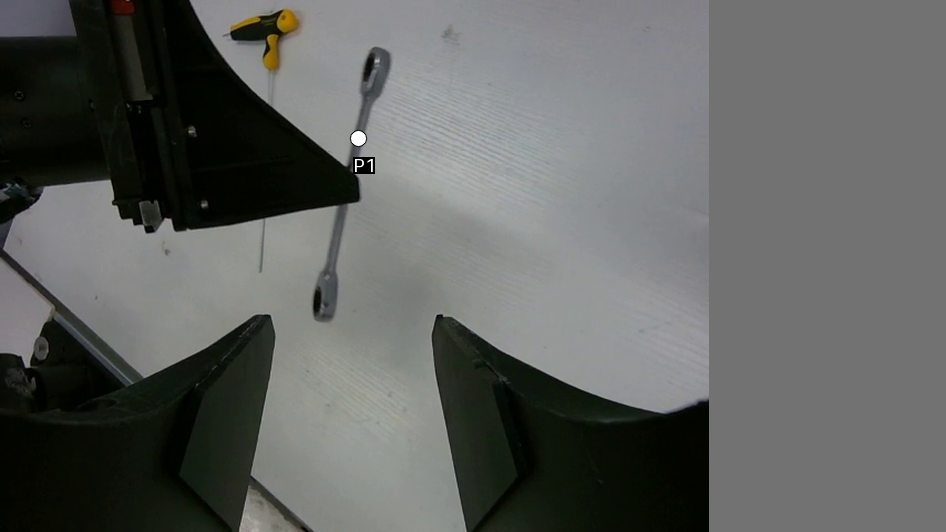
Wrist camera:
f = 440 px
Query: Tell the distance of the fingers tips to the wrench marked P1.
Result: 27.5 cm
